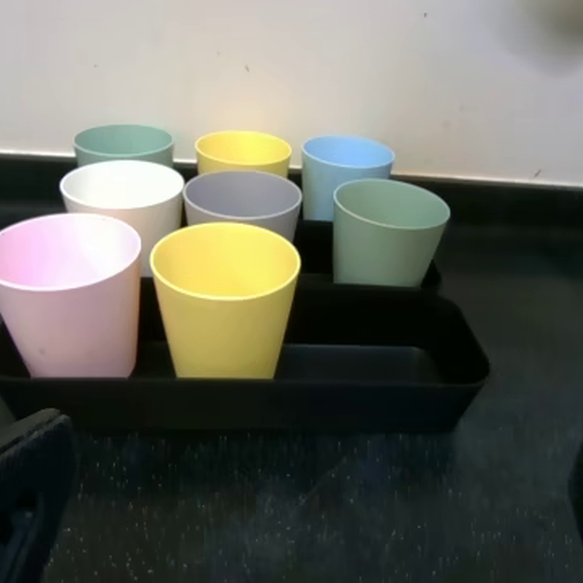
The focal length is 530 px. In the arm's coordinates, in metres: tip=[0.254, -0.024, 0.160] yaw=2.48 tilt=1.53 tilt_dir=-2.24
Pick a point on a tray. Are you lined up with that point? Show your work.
Tray: at (274, 397)
Spot straight below the gripper: below the picture
Offset right in the picture ≈ -0.012 m
Offset up in the picture ≈ 0.152 m
Picture right, in the arm's axes = (cos(yaw), sin(yaw)) = (cos(2.48), sin(2.48)) = (-0.789, 0.614)
Picture up, in the arm's axes = (-sin(yaw), cos(yaw)) = (-0.614, -0.789)
Move = offset right × picture right + offset up × picture up = -0.012 × (-0.789, 0.614) + 0.152 × (-0.614, -0.789) = (-0.084, -0.127) m
New position = tip + move = (0.254, -0.024) + (-0.084, -0.127) = (0.170, -0.151) m
Length of the move = √((-0.084)² + (-0.127)²) = 0.152 m
Lined up (within 0.02 m)? 0.152 ≥ 0.02, so no
